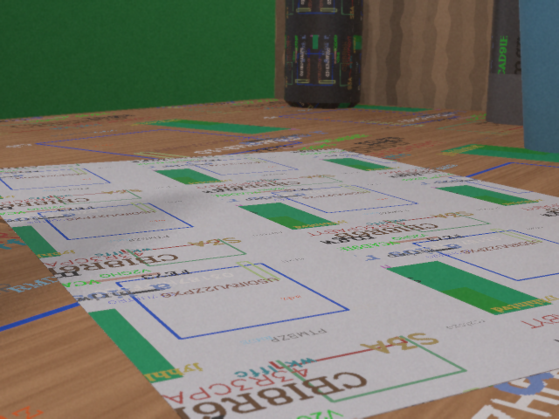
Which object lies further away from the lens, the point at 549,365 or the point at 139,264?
the point at 139,264

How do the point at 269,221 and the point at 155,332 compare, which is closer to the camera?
the point at 155,332

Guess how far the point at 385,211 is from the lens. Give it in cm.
29.2 centimeters

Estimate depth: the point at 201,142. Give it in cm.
49.3 centimeters

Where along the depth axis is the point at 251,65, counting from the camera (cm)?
360.5 centimeters

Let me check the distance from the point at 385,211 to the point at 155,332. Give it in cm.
14.3 centimeters

